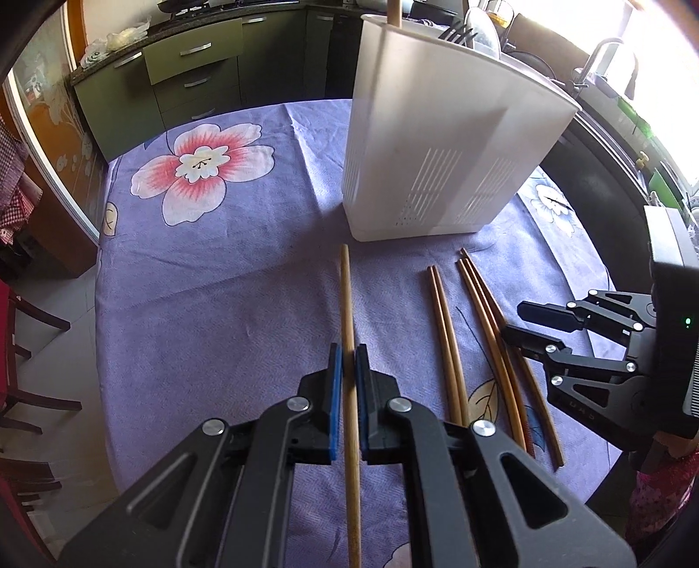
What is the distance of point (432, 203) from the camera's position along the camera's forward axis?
176mm

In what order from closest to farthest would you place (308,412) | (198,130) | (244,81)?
(308,412), (198,130), (244,81)

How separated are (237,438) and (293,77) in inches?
70.81

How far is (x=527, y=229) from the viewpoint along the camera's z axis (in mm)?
252

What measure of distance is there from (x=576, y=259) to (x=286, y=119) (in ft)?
1.337

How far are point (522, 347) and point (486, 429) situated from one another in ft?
0.434

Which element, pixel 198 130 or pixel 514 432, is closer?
pixel 514 432

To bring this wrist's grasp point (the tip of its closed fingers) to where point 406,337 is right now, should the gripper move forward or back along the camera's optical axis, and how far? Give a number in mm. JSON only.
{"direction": "forward", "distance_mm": 51}

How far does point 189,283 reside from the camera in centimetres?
17.7

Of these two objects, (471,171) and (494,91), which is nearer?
(494,91)

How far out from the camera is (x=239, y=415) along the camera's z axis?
5.70 inches

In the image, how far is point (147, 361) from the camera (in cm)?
14.8

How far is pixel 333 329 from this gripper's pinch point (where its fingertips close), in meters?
0.048

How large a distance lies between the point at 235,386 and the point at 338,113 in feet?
1.074

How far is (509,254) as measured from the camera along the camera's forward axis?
0.755 ft

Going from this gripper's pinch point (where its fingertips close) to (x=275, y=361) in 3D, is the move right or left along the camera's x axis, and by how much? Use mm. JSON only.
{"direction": "left", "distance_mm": 46}

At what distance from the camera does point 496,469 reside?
0.162 feet

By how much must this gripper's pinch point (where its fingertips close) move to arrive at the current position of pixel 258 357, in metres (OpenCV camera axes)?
(-0.057, 0.011, 0.032)

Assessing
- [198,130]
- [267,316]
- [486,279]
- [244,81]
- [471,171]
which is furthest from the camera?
[244,81]

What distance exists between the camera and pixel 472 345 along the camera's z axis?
18.4 cm

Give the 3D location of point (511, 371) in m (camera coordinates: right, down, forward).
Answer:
(0.129, 0.066, 0.175)

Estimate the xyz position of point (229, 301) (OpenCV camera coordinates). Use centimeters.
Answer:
(-8.3, 1.0, 17.6)

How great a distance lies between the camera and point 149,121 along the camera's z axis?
936 mm

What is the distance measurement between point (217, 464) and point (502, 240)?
0.283 metres

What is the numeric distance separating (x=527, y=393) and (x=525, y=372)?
18 mm

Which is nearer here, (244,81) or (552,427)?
(552,427)

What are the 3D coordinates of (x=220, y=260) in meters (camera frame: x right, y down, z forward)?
(-0.096, -0.020, 0.189)
